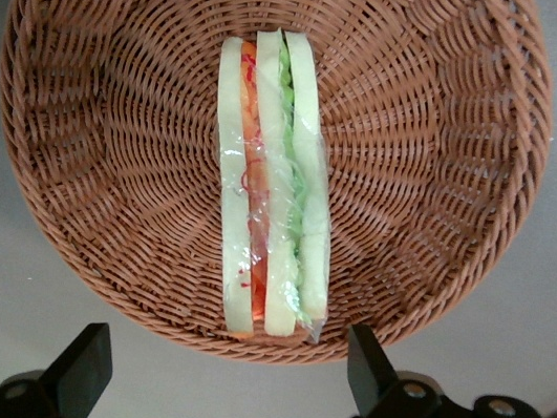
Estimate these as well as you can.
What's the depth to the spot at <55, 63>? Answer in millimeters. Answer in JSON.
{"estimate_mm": 223}

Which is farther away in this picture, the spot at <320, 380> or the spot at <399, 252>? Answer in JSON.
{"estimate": "spot at <320, 380>"}

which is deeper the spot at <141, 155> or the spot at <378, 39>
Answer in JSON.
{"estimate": "spot at <141, 155>"}

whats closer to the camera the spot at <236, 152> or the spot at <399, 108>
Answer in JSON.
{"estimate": "spot at <236, 152>"}

